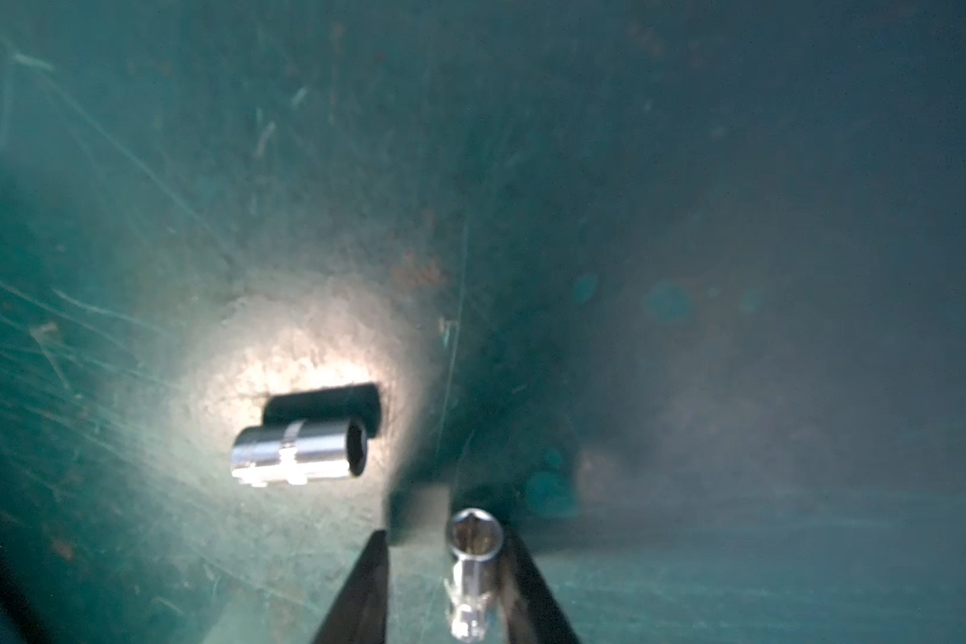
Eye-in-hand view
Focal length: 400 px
| distance from fingertips to the larger socket at (299, 457) (meters) | 0.043 |
| distance from camera to the small socket at (473, 569) (meters) | 0.084 |
| lateral move to align with the small socket at (473, 569) (meters; use signs: + is right) | 0.008 |
